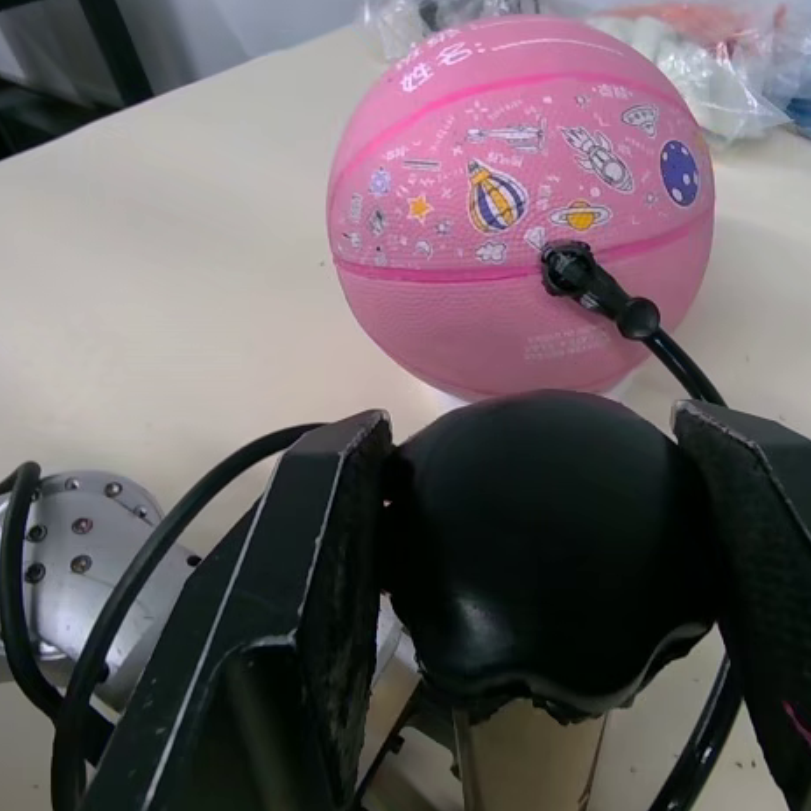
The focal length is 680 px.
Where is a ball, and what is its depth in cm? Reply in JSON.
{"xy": [521, 133], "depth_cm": 25.4}
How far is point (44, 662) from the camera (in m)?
0.197
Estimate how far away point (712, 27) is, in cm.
56.2
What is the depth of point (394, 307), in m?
0.281
